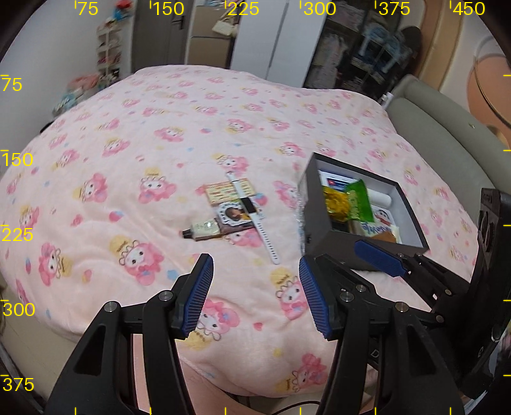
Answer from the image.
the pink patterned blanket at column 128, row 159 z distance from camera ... 0.399m
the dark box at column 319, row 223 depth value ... 0.333m
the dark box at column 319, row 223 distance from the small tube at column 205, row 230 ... 0.207m
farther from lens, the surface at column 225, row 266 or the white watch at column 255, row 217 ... the white watch at column 255, row 217
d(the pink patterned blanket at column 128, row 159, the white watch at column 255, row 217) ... 0.341m
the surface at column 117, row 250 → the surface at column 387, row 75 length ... 2.581m
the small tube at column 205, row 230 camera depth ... 0.350m
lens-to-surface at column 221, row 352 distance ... 0.218m
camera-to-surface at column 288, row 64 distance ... 1.572m
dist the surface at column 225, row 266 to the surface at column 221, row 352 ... 0.143m
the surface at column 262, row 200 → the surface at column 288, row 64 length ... 1.869m
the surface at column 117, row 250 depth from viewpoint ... 0.264m
